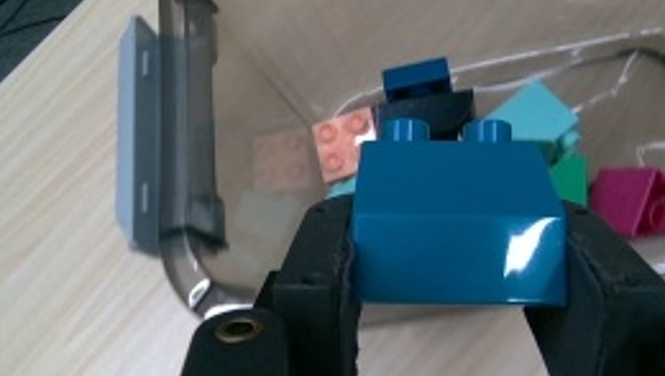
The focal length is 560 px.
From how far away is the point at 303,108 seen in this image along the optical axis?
0.287 m

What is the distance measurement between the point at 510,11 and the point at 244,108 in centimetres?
17.1

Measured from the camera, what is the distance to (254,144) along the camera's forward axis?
0.736 feet

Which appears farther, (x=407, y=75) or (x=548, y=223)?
(x=407, y=75)

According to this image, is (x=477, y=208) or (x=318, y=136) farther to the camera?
(x=318, y=136)

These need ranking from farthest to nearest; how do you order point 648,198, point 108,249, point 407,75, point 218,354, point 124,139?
point 108,249
point 407,75
point 648,198
point 124,139
point 218,354

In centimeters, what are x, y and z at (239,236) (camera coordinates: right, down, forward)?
(-3.1, 1.6, 19.0)

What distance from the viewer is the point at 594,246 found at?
0.266 ft

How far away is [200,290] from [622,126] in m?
0.218

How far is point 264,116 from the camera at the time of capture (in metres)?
0.242

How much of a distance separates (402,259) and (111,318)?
264 millimetres

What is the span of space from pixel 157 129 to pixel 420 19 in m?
0.181

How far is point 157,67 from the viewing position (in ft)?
0.693

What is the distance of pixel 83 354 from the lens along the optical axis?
309mm

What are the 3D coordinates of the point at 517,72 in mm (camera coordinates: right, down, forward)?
(99, -61, 289)

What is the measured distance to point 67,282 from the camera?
328 millimetres

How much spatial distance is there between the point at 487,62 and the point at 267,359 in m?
0.263

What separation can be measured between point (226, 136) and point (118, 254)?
155 millimetres

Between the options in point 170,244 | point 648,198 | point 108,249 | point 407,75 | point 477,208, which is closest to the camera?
point 477,208

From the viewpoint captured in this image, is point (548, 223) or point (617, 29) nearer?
point (548, 223)

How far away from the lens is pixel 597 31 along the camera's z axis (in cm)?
28.5

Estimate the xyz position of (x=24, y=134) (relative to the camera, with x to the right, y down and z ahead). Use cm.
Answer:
(-19.4, -3.4, 37.9)

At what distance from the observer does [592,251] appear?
8.0 centimetres
